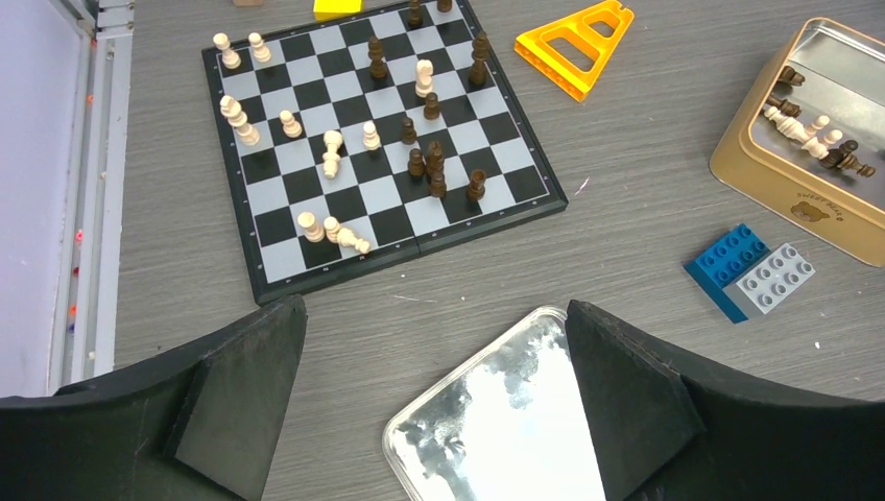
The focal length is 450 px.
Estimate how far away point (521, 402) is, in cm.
36.1
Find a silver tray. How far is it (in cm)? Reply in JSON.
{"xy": [486, 440], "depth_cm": 34.9}
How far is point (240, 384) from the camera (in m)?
0.101
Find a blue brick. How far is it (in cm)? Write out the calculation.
Location: (736, 253)
Endpoints: (709, 297), (765, 246)
Size in the image = sqrt((765 - 709)**2 + (297 - 246)**2) = 76 px
Physical size ~ 6.8 cm
Depth = focal length * physical size / size in the image = 450 * 6.8 / 76 = 40.3 cm
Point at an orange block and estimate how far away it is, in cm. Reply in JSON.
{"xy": [573, 28], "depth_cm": 48.6}
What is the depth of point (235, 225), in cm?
40.8
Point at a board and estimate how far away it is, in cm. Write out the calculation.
Location: (314, 82)
Endpoints: (227, 178), (517, 102)
Size in the image = sqrt((517 - 227)**2 + (178 - 102)**2) = 300 px
Physical size ~ 28.4 cm
Depth = focal length * physical size / size in the image = 450 * 28.4 / 300 = 42.6 cm
